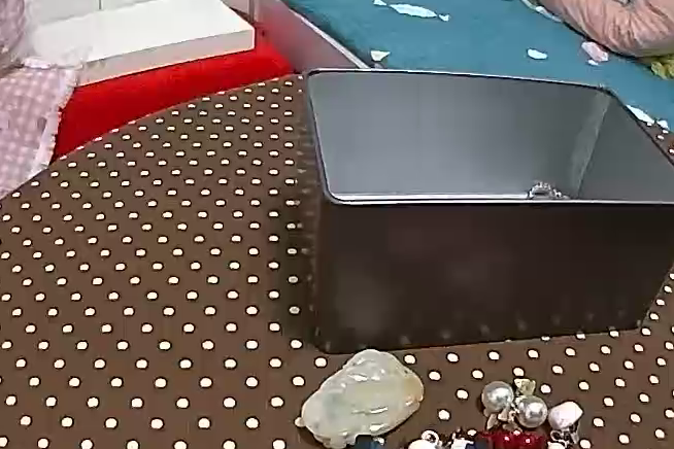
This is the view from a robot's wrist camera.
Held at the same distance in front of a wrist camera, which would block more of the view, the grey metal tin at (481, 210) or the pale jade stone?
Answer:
the grey metal tin
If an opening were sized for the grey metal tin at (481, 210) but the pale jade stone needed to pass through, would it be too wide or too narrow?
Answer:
too wide
